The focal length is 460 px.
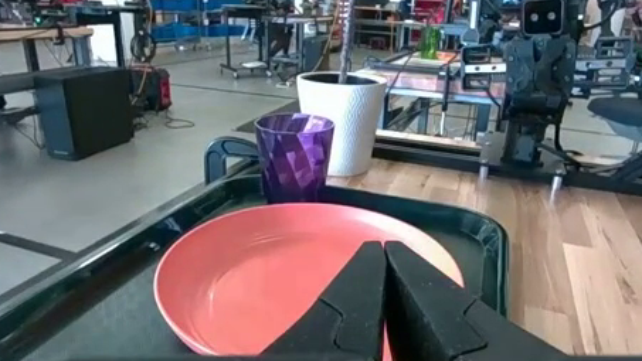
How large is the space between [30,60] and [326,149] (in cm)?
407.3

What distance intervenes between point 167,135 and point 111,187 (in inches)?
46.53

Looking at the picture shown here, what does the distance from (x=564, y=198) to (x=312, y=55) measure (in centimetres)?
562.0

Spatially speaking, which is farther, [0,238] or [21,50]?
[21,50]

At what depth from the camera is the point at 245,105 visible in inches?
201.56

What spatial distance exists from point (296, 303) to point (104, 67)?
3806 millimetres

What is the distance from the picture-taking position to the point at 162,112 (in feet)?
15.609

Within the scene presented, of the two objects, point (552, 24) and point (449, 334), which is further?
point (552, 24)

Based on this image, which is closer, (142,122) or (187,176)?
(187,176)

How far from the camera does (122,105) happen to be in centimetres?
371.1

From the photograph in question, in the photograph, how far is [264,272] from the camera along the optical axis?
0.434 m

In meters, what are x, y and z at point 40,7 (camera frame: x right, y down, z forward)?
(-2.166, -1.338, 3.650)

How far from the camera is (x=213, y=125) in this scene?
439.3 cm

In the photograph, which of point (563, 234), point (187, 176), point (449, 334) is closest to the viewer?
point (449, 334)

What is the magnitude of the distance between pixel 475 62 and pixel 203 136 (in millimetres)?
3699

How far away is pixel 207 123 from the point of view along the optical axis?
14.402ft

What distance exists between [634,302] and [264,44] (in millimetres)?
6070

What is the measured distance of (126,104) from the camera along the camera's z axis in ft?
12.303

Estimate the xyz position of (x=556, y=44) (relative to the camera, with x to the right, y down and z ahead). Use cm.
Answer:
(26.0, -15.0, 49.3)

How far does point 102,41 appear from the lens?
4520 mm

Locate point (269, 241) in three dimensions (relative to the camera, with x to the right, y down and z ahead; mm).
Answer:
(-52, 63, 476)

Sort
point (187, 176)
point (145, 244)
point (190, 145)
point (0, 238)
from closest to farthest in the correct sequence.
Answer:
point (145, 244) < point (0, 238) < point (187, 176) < point (190, 145)

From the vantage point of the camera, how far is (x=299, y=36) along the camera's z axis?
590.8 cm
